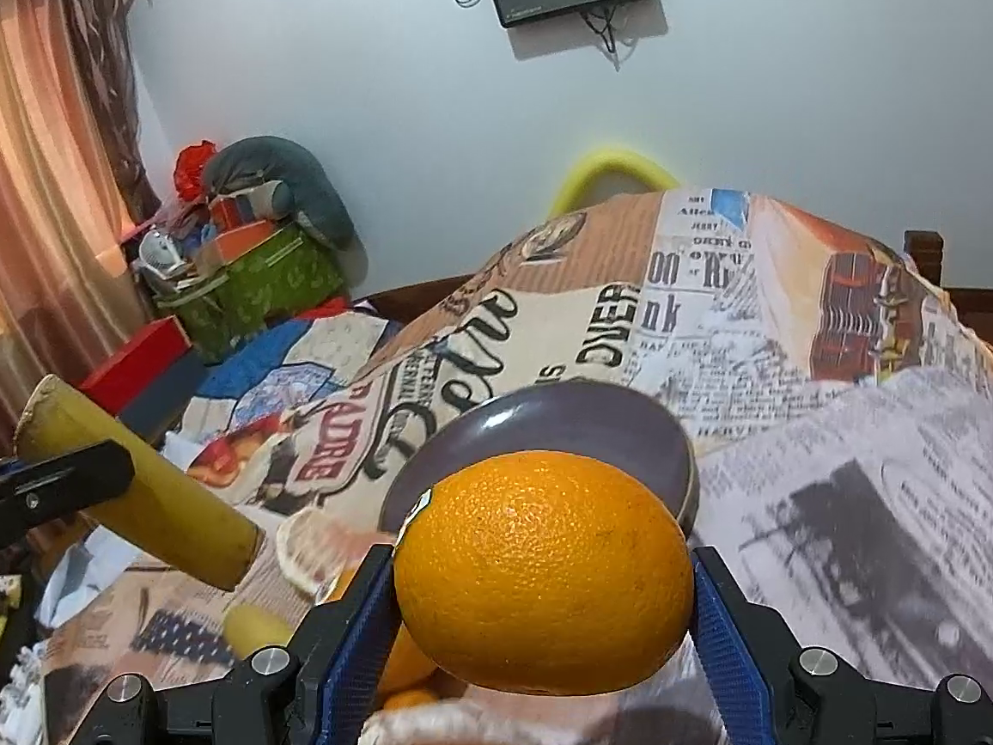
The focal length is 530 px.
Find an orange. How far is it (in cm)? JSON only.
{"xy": [543, 572], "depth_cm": 8.5}
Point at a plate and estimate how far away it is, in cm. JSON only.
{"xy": [614, 425], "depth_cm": 34.3}
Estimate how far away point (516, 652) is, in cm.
8.6
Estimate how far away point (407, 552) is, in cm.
9.6
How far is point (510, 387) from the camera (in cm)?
45.8
